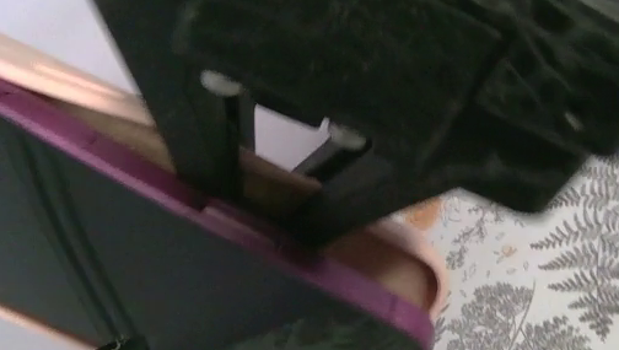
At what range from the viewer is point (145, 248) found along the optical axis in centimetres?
11.9

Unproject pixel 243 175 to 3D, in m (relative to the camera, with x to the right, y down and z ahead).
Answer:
(-0.014, 0.000, 0.120)

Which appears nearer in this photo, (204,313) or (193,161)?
(193,161)

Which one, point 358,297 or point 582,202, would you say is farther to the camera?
point 582,202

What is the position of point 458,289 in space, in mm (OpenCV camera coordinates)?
(119, 91, 413)

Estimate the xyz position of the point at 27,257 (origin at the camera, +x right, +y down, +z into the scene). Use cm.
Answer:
(-6.4, 1.9, 13.4)

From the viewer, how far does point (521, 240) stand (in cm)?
40.3

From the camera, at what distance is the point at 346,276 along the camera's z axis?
11.5 cm

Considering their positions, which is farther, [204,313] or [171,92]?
[204,313]

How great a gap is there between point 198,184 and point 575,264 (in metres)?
0.341

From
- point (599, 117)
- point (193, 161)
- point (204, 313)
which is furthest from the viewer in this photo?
point (204, 313)

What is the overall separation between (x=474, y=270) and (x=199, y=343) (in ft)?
1.054

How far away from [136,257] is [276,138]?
449 mm

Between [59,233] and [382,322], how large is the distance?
0.073m

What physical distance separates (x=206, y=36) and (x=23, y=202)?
0.242 ft

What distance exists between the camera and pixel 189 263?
118 millimetres

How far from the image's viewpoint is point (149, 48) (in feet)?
0.267

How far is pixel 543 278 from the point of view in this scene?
37.6cm

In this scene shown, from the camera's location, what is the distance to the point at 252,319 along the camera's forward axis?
4.93 inches

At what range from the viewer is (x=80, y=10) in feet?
1.379

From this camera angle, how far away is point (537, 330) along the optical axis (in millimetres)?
359

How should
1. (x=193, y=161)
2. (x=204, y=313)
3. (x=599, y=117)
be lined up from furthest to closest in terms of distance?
(x=204, y=313)
(x=193, y=161)
(x=599, y=117)

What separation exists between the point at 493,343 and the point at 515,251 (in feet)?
0.246
